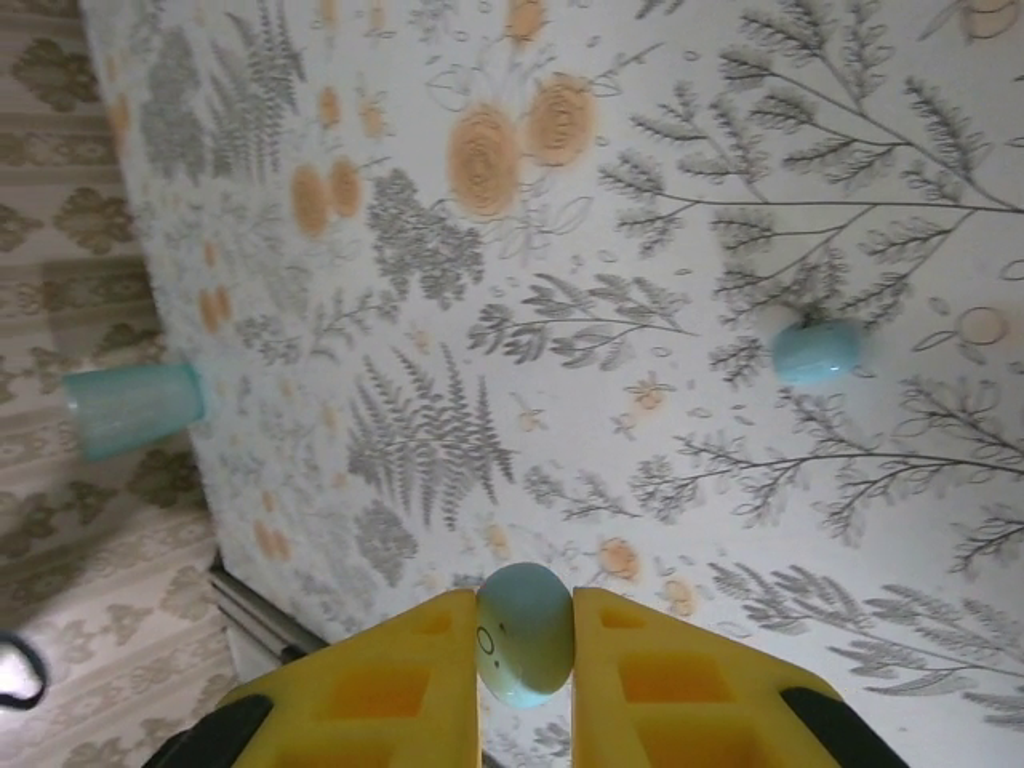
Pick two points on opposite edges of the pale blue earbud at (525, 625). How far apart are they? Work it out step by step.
True span ≈ 2.0 cm
Edges: (525, 564), (525, 708)
Span in the image = 708 − 564 = 144 px
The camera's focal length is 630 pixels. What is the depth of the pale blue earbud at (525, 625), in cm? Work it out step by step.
Depth = focal length × true span / span in the image = 630 × 2.0 / 144 = 8.8 cm
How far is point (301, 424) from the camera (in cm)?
42.9
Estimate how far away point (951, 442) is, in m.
0.151
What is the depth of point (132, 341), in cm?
67.0
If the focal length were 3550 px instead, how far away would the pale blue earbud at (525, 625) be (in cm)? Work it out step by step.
Depth = focal length × true span / span in the image = 3550 × 2.0 / 144 = 49.3 cm
